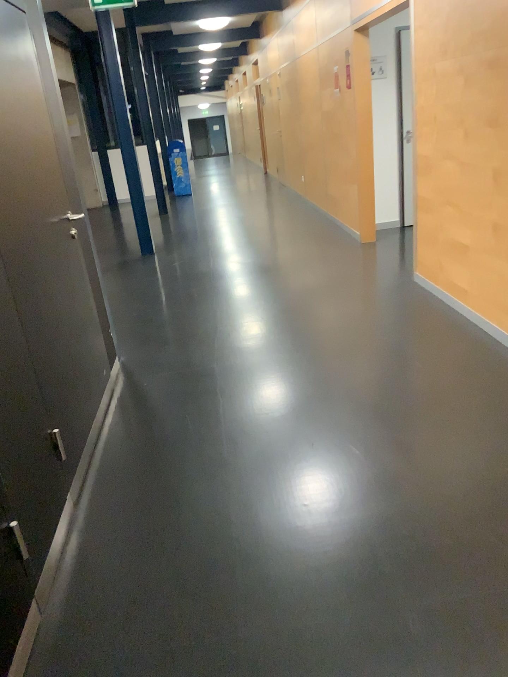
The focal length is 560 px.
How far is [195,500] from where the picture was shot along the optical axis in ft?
7.26

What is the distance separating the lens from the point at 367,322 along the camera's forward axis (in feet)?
12.4

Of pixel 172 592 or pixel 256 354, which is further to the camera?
pixel 256 354

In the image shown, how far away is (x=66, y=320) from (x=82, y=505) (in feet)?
2.60

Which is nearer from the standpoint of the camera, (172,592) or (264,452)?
(172,592)

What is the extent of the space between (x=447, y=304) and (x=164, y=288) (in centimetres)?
237

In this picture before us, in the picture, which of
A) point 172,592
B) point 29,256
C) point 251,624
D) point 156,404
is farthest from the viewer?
point 156,404

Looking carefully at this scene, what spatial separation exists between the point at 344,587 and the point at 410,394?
129 cm

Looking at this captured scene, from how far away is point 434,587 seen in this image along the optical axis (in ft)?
5.54

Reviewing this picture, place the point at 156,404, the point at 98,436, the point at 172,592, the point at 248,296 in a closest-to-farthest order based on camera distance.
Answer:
the point at 172,592
the point at 98,436
the point at 156,404
the point at 248,296

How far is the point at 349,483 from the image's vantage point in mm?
2197

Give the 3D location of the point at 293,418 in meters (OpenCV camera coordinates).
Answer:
(0.20, 0.42, 2.72)

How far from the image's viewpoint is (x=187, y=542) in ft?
6.54

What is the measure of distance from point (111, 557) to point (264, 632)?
64cm

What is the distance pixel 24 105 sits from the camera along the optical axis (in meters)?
2.16

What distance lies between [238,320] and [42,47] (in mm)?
2089

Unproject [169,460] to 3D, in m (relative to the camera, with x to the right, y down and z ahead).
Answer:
(-0.37, 0.57, 2.50)

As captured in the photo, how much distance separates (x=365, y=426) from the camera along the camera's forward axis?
259cm

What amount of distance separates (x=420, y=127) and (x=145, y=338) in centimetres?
242

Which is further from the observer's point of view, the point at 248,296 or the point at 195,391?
the point at 248,296

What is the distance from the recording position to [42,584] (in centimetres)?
181

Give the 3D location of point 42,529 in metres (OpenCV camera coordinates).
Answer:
(-0.69, 0.65, 1.85)

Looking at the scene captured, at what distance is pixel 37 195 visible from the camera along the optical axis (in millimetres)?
2223
